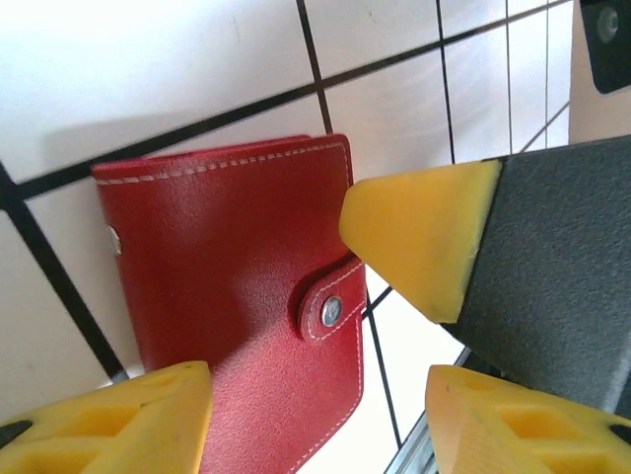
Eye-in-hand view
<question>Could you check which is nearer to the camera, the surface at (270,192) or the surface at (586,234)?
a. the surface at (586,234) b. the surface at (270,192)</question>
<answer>a. the surface at (586,234)</answer>
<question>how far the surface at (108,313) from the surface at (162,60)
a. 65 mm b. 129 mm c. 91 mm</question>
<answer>a. 65 mm</answer>
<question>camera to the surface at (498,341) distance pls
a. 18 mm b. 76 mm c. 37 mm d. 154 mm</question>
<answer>b. 76 mm</answer>
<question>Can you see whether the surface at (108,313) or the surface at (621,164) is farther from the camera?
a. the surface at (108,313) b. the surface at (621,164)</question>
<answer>a. the surface at (108,313)</answer>
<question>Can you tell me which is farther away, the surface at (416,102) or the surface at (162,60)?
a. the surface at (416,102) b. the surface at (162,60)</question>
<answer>a. the surface at (416,102)</answer>
